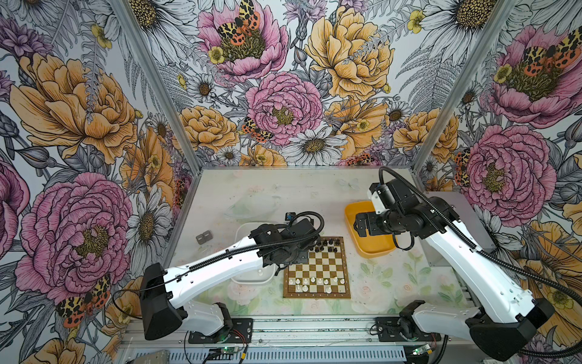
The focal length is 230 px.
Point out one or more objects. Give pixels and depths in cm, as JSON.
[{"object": "aluminium base rail", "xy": [269, 331], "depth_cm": 76.6}, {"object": "small grey bracket", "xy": [207, 235], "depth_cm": 96.2}]
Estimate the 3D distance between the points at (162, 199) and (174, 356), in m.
0.574
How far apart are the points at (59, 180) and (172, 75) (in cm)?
57.1
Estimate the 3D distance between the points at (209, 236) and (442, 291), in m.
0.920
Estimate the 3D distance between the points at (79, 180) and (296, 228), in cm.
57.9
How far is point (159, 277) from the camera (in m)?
0.415
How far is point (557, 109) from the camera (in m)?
0.608
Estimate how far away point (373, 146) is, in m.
1.193
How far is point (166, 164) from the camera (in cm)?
100.7
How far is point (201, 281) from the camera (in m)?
0.428
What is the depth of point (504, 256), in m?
0.759
